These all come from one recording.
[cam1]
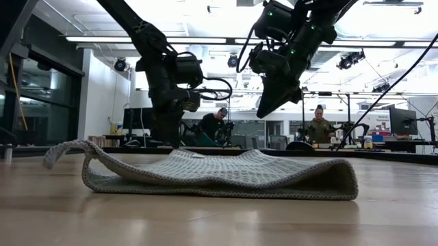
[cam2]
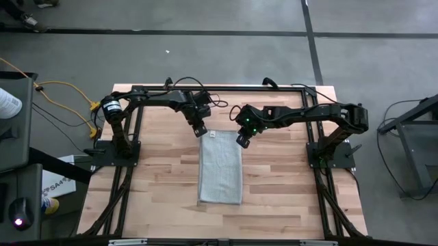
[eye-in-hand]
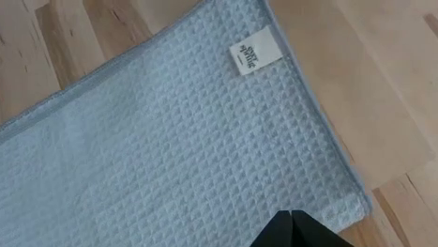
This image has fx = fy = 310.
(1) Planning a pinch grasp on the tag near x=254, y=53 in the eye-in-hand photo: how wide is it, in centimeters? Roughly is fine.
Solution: 3
